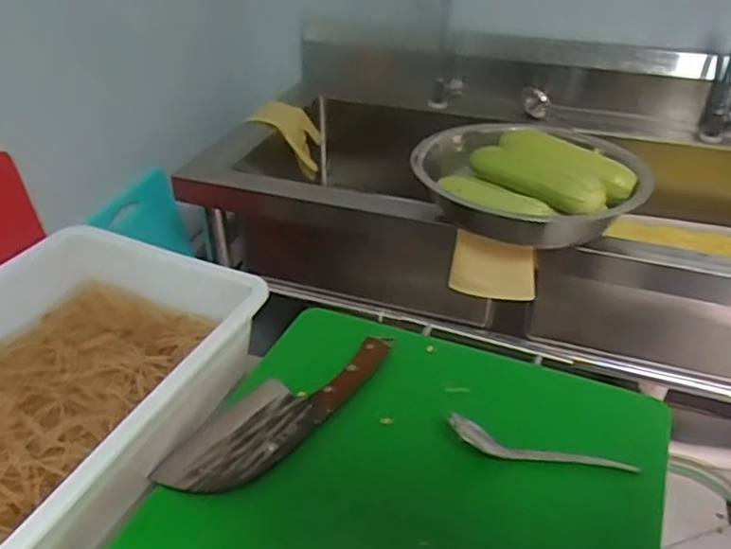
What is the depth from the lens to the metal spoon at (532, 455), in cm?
59.1
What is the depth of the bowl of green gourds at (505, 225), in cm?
98.2
